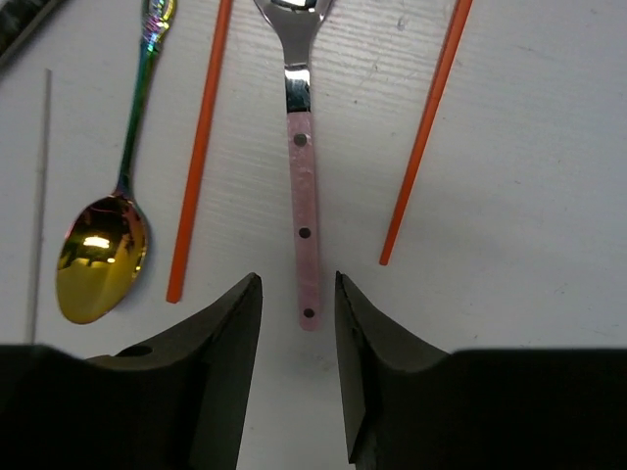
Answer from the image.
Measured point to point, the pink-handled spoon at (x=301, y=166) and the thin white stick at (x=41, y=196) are 0.14m apart.
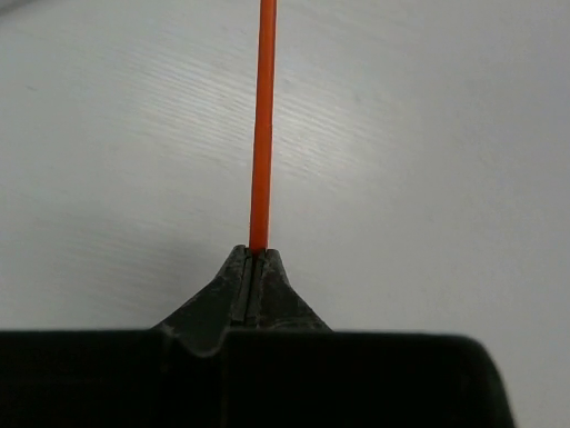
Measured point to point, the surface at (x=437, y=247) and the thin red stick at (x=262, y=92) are 0.15m apart.
